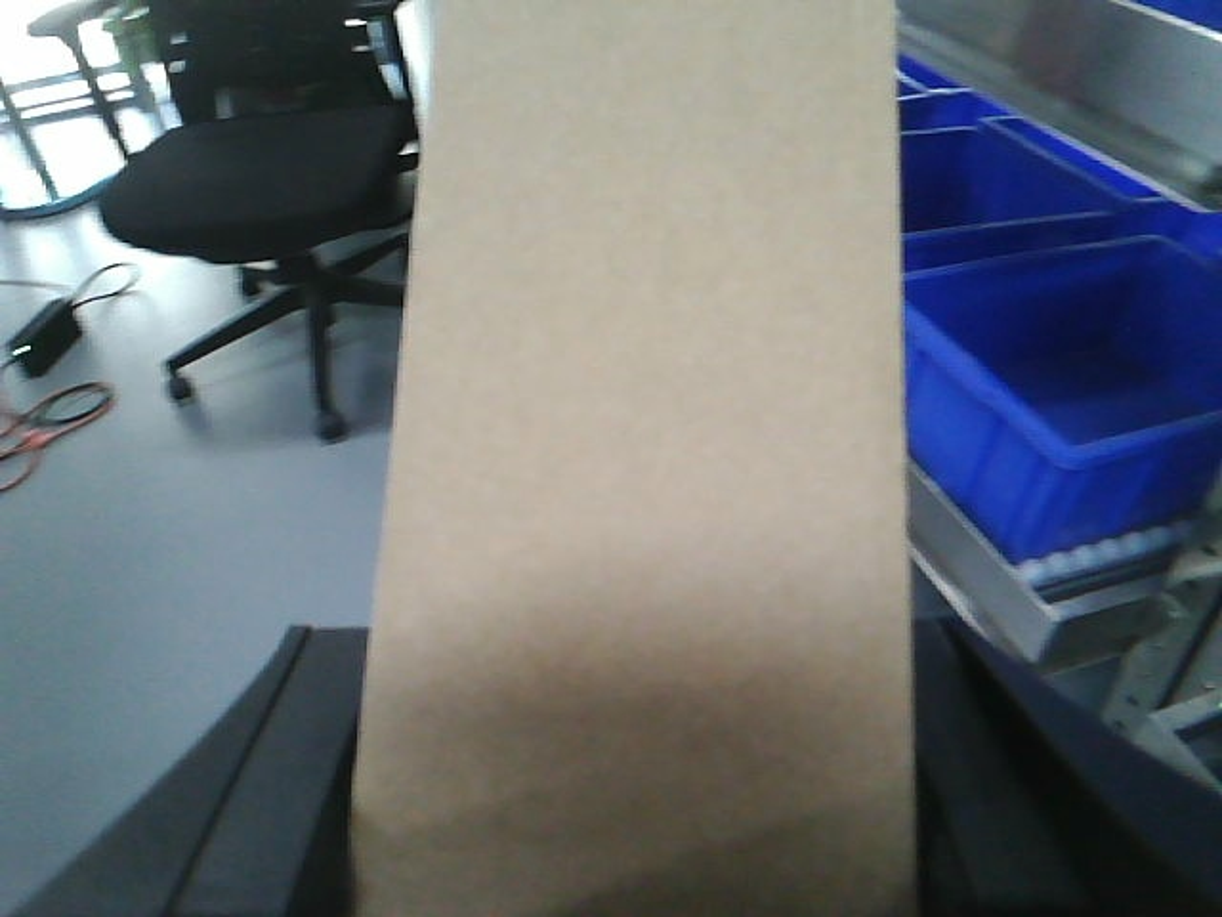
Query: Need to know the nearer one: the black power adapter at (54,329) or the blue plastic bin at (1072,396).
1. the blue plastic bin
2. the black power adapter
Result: 1
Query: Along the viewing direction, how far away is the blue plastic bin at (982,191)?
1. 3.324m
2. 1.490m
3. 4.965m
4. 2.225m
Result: 2
